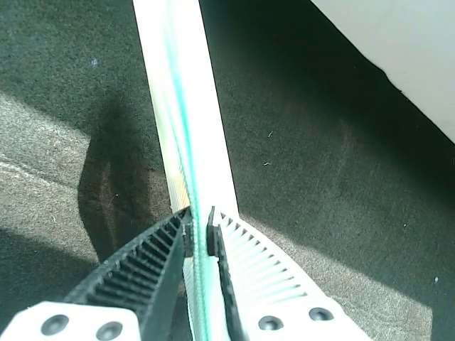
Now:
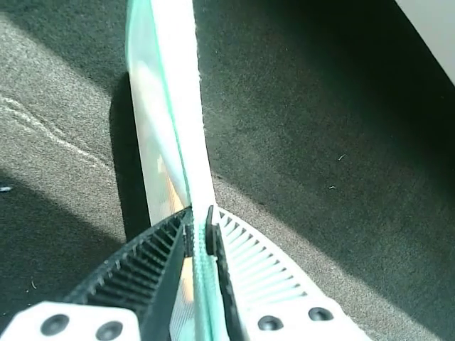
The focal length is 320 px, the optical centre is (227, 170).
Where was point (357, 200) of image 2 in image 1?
[293, 173]
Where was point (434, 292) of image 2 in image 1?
[384, 248]
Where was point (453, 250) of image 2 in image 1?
[393, 206]
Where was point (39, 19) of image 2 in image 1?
out of view
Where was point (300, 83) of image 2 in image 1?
[217, 69]
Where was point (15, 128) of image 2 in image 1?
out of view
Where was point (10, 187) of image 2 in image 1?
out of view
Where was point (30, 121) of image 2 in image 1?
out of view
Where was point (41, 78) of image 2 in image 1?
out of view
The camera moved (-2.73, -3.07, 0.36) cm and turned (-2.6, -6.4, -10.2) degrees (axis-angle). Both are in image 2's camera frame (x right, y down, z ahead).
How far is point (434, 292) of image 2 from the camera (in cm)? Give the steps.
Match in image 1: (384, 248)
Lens distortion: small
Without the rotation = (384, 248) rotated by (2.6, 6.4, 10.2) degrees = (412, 268)
Disparity in y = 268 − 292 = -24 px
Pixels from centre = 268 − 170 = 98 px
Depth = (focal length × move down − pixels from centre × move ahead) / disparity = (320 × (-3.07) − 98 × 0.36) / (-24) = (-982.4 − 35.28) / (-24) = -1017.68 / (-24) = 42.4 cm
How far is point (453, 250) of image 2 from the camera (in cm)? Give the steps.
Match in image 1: (393, 206)
Lens distortion: small
Without the rotation = (393, 206) rotated by (2.6, 6.4, 10.2) degrees = (431, 227)
Disparity in y = 227 − 250 = -23 px
Pixels from centre = 227 − 170 = 57 px
Depth = (focal length × move down − pixels from centre × move ahead) / disparity = (320 × (-3.07) − 57 × 0.36) / (-23) = (-982.4 − 20.52) / (-23) = -1002.92 / (-23) = 43.6 cm
